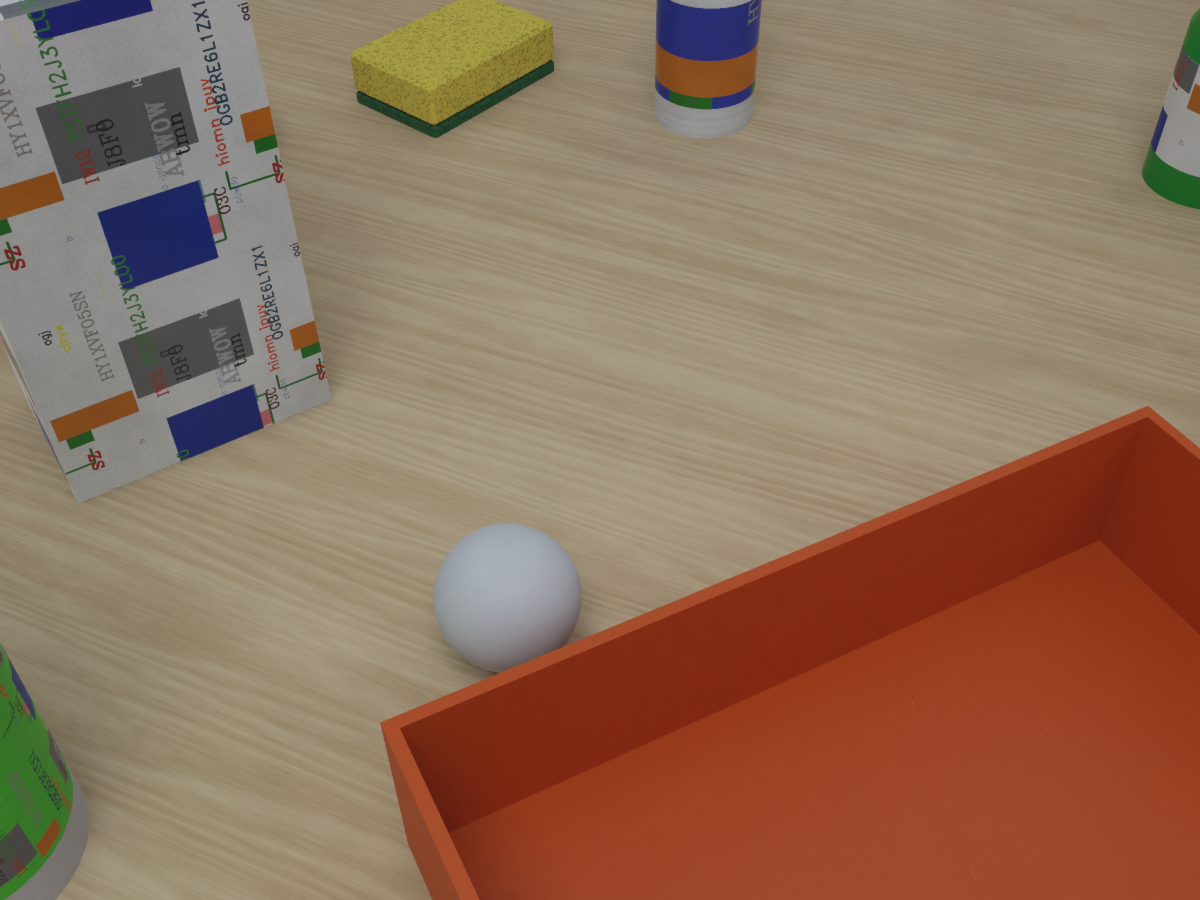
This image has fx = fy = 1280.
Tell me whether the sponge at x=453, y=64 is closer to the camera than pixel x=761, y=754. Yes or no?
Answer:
No.
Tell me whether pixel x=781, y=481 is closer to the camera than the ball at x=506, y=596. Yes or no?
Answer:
No.
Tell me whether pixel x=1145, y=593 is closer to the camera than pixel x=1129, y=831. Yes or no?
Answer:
No.
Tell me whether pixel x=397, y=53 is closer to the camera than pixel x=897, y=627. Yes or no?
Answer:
No.
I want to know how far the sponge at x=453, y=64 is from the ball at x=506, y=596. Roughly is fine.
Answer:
Approximately 33 cm.
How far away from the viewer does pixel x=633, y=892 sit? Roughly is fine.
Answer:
About 33 cm from the camera.
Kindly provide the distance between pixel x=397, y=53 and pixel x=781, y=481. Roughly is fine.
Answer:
Somewhere around 30 cm.
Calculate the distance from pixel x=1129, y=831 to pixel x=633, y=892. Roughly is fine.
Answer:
13 cm or so.
